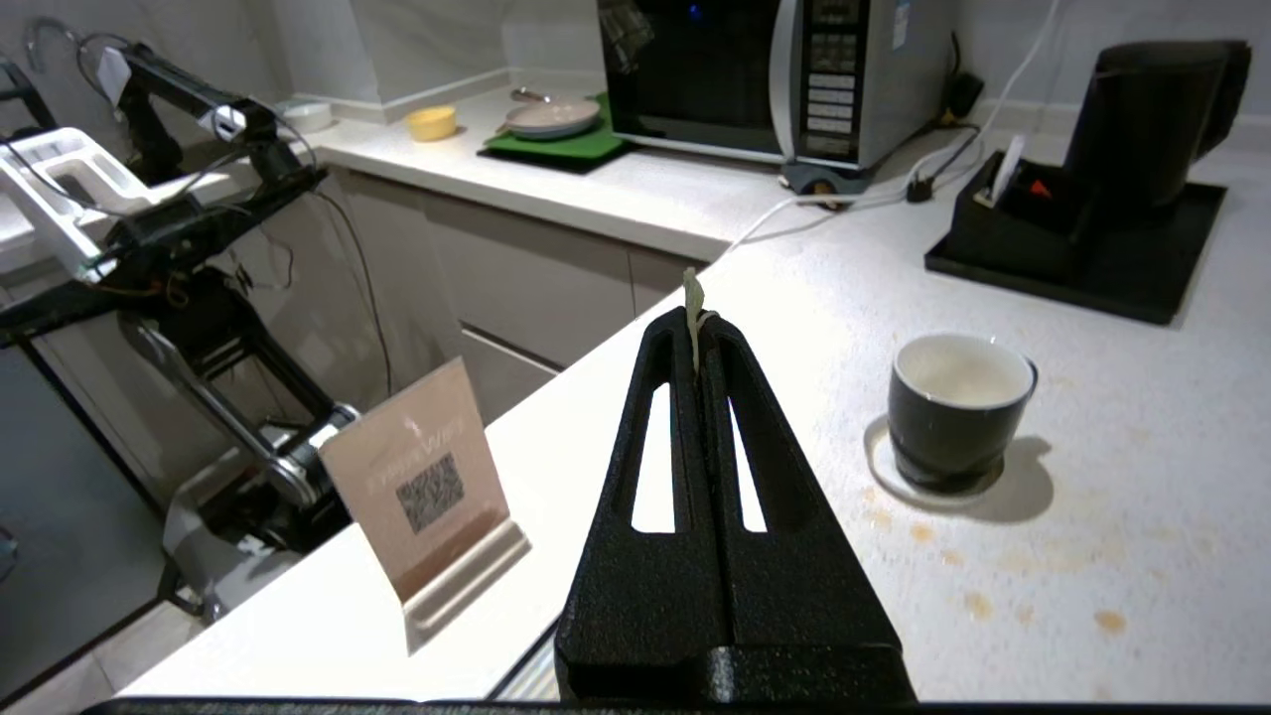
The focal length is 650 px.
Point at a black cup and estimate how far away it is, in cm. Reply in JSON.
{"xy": [964, 380], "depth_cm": 47.0}
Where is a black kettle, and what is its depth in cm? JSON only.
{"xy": [1167, 85], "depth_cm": 68.4}
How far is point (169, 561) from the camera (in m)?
1.333
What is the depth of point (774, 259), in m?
0.804
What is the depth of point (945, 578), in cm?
42.7
